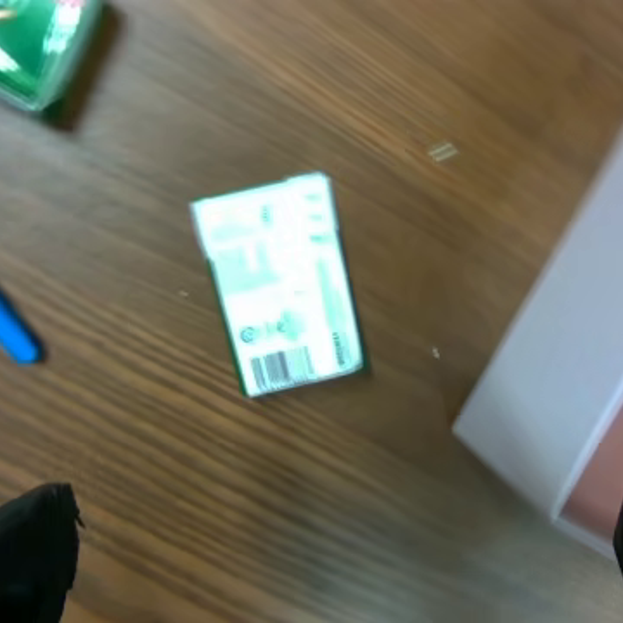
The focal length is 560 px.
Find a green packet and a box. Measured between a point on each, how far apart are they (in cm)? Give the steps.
Green packet: pixel (267, 225), depth: about 23.0 cm
Box: pixel (554, 383), depth: about 23.5 cm
Gap across the image: about 13.6 cm
Depth gap = 23.5 - 23.0 = 0.5 cm
Straight-line distance = sqrt(gap across the image^2 + depth gap^2) = sqrt(13.6^2 + 0.5^2) = 13.6 cm
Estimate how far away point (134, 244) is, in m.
0.247
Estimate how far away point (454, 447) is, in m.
0.293
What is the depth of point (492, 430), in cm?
25.8
